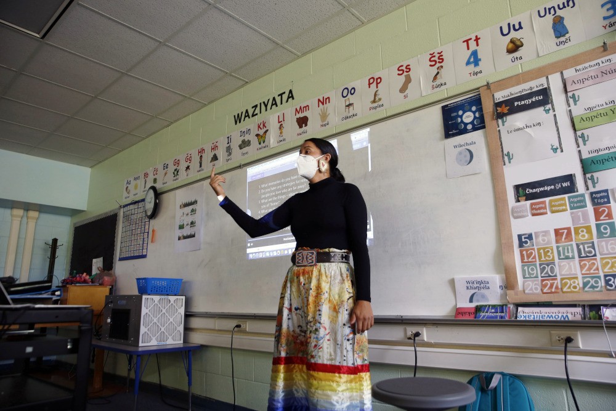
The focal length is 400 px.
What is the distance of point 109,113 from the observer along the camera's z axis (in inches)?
158

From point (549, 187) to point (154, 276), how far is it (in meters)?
3.53

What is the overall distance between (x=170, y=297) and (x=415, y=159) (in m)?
2.25

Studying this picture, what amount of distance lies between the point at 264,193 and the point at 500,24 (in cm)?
186

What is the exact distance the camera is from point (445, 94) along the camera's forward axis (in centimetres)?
220

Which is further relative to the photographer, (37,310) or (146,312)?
(146,312)

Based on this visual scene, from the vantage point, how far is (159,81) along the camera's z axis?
11.3 feet

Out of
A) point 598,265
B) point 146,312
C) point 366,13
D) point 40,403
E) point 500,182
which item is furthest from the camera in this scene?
point 146,312

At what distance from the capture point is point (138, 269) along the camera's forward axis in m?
4.23

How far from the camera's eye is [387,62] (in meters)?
2.51

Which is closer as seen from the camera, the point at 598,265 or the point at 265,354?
the point at 598,265

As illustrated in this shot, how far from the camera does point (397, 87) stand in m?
2.42

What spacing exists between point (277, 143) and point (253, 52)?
2.36 feet

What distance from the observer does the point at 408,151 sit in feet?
7.49

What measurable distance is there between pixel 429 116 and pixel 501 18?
59 centimetres

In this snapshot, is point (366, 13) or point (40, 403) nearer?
point (40, 403)

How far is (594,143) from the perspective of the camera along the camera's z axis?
5.56ft

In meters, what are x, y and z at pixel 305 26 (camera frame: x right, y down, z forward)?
(-0.01, -1.23, 2.77)

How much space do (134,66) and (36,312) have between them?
2.47 m

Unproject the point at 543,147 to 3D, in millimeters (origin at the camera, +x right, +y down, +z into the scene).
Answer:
(1069, -263, 1822)

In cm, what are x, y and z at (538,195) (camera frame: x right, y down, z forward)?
(104, -5, 180)

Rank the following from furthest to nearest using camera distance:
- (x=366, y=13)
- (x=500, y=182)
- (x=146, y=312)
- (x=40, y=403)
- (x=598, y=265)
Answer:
(x=146, y=312), (x=366, y=13), (x=500, y=182), (x=598, y=265), (x=40, y=403)

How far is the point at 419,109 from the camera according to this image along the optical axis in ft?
7.49
